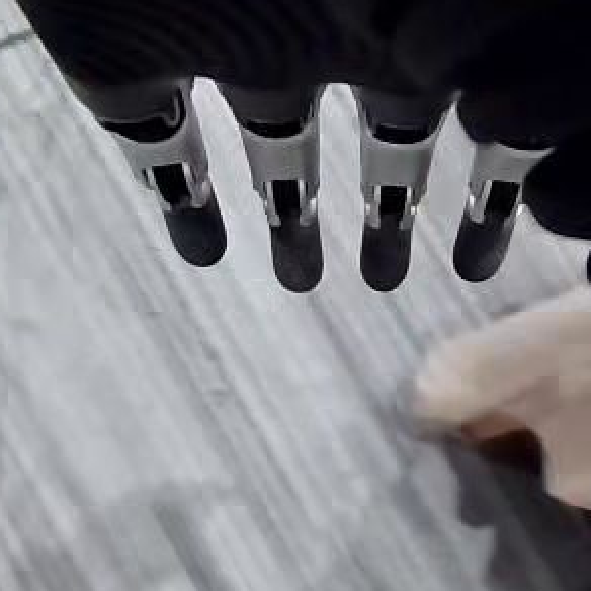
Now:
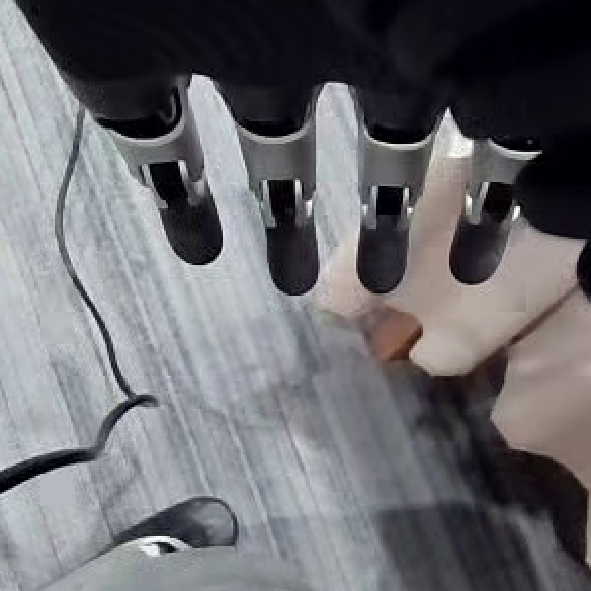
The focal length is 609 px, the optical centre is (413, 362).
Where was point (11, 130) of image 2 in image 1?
[64, 277]
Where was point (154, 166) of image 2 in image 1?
on the gripper
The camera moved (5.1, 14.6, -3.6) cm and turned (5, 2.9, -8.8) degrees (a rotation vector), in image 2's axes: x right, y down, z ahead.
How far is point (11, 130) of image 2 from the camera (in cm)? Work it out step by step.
In image 1: (64, 277)
Lens distortion: small
Without the rotation = (64, 277) rotated by (-5, -2.9, 8.8) degrees = (40, 273)
Parallax in y = 273 − 130 = 143 px
Pixels from centre = 273 − 362 = -89 px
Depth = (focal length × move down − pixels from centre × move ahead) ÷ parallax = (609 × 14.6 − (-89) × (-3.6)) ÷ 143 = (8891.4 − 320.4) ÷ 143 = 8571 ÷ 143 = 59.9 cm
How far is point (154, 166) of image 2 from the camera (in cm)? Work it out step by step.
In image 1: it moves with the camera, so can't triangulate
Estimated depth ≈ 13.9 cm
